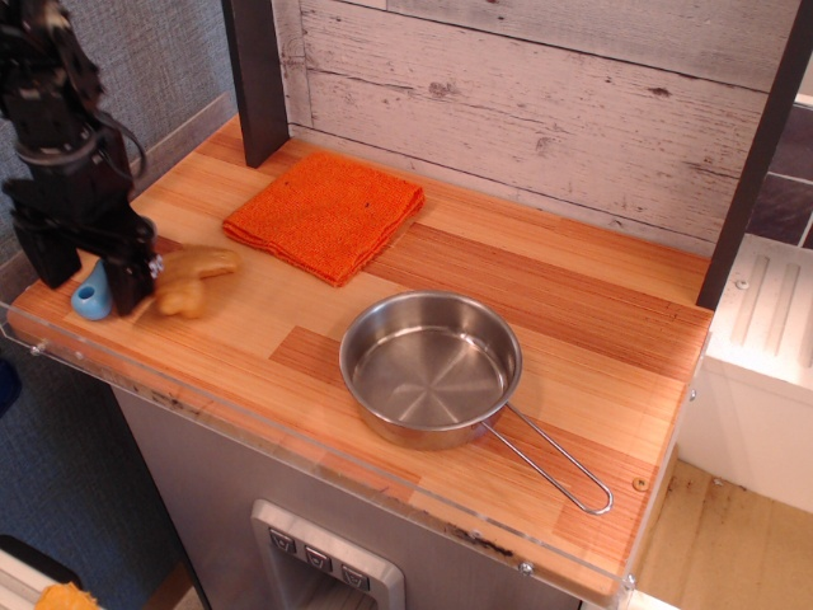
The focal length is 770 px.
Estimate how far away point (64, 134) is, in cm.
39.6
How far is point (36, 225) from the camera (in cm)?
45.6
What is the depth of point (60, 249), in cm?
48.0
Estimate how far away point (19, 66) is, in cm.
39.5
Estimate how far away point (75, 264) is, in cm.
49.8
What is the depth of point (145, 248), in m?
0.436
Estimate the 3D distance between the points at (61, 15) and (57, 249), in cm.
15.8
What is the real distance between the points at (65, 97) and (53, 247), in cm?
11.9
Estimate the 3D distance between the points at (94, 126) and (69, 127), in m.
0.029
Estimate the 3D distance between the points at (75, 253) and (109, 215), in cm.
7.4
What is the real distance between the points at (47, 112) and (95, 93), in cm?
3.4
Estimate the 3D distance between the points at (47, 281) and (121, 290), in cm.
6.7
